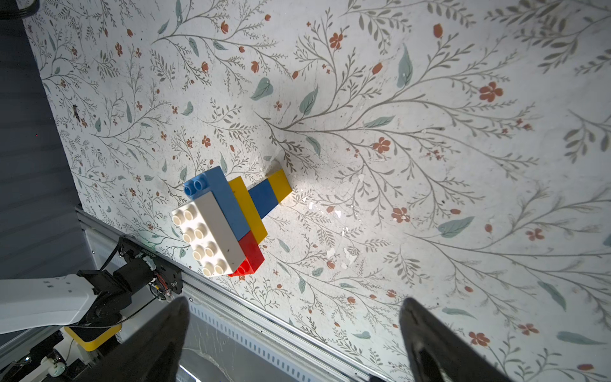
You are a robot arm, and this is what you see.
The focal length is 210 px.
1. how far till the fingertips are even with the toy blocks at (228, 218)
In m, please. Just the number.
0.093
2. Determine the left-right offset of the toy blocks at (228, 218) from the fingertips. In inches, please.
2.4 to the left
